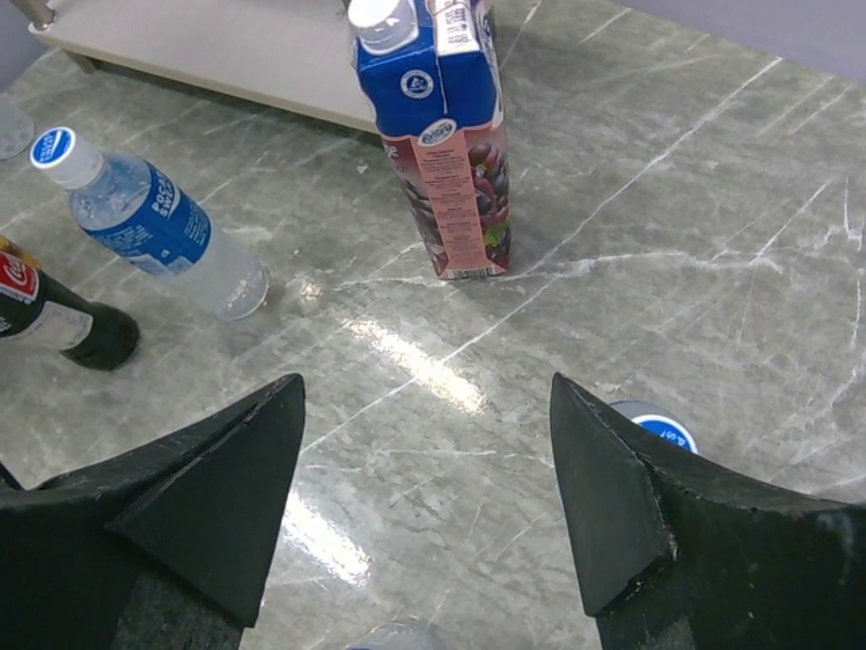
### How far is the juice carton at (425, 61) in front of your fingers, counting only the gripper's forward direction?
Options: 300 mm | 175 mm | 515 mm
175 mm

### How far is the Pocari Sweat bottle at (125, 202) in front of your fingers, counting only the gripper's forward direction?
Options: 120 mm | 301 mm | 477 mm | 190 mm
190 mm

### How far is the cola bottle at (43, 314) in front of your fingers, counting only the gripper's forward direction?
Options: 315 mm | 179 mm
179 mm

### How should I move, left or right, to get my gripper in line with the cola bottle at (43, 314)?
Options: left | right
left

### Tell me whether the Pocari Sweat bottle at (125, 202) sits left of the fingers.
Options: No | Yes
Yes

